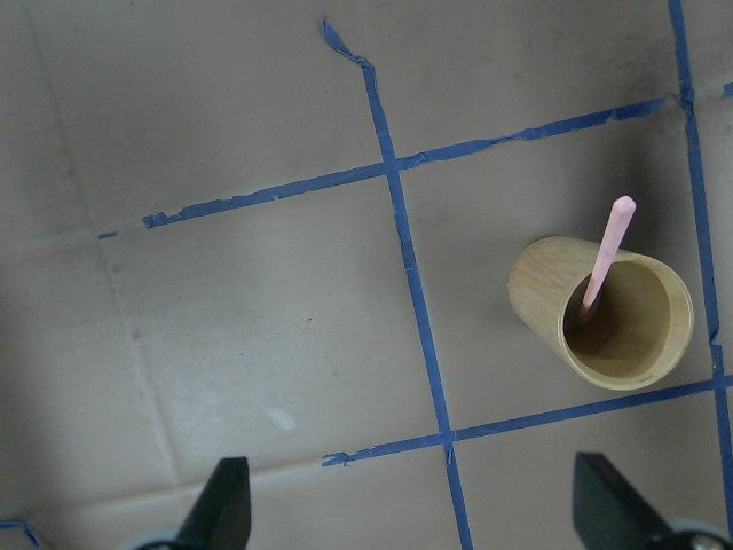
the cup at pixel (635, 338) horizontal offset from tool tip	right 6.6 inches
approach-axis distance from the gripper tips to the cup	7.8 inches
